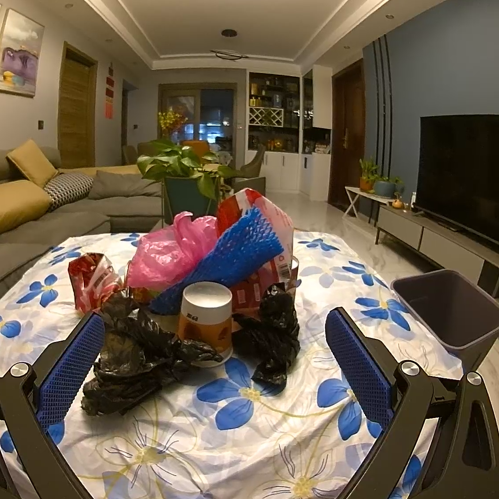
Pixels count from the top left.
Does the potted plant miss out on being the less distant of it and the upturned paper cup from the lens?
yes
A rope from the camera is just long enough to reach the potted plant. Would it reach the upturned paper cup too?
yes
